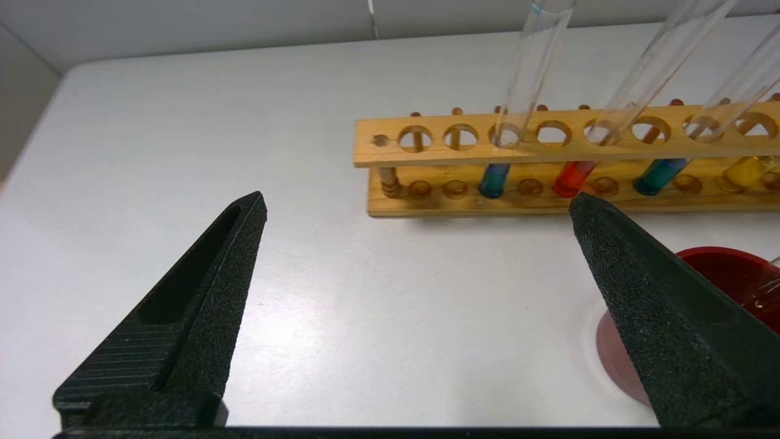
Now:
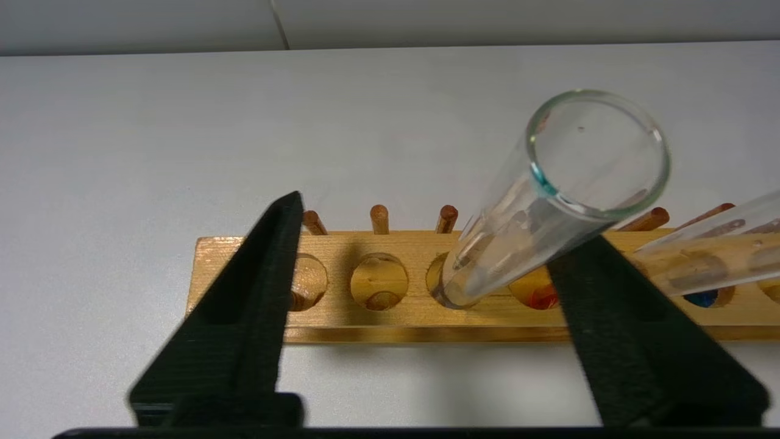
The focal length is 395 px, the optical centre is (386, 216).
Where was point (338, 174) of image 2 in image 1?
hidden
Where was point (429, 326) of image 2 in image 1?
[491, 160]
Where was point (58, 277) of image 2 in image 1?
[234, 183]
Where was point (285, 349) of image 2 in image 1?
[388, 221]
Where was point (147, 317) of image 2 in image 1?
[295, 205]
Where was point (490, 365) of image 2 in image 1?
[528, 229]
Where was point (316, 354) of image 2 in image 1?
[409, 224]
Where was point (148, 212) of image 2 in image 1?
[289, 144]
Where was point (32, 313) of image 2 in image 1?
[221, 204]
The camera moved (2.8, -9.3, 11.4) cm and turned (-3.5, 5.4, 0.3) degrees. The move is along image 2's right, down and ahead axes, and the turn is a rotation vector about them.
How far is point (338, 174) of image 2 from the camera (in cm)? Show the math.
In image 1: hidden, so can't triangulate
Estimated depth ≈ 27.0 cm
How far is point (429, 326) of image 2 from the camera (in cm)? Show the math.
In image 1: (491, 160)
Lens distortion: small
Without the rotation = (491, 160) rotated by (3.5, -5.4, -0.3) degrees = (453, 136)
Parallax in y = 136 − 326 = -190 px
Pixels from centre = 136 − 216 = -80 px
Depth = (focal length × move down − pixels from centre × move ahead) ÷ parallax = (395 × (-9.3) − (-80) × 11.4) ÷ (-190) = (-3673.5 − (-912)) ÷ (-190) = -2761.5 ÷ (-190) = 14.5 cm
